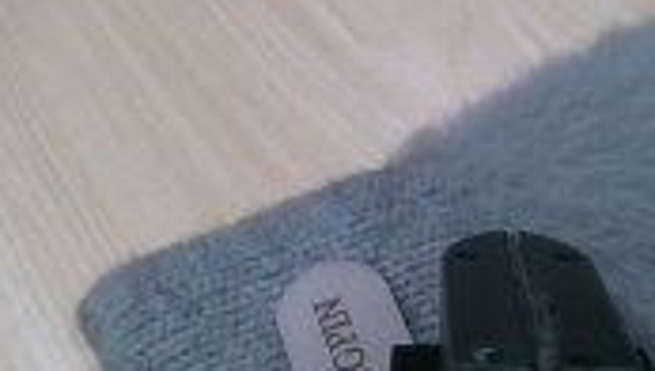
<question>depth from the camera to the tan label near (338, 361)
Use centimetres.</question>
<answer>The tan label near (338, 361) sits about 10.4 cm away.</answer>
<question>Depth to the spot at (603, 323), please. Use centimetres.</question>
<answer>That's 8.0 cm.</answer>
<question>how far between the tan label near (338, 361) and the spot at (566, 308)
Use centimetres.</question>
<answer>About 3.3 cm, straight-line.</answer>
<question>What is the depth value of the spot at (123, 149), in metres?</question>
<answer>0.183 m or so.</answer>
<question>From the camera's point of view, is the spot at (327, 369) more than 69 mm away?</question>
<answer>yes</answer>
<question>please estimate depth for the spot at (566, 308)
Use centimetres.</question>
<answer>The spot at (566, 308) sits about 8.4 cm away.</answer>
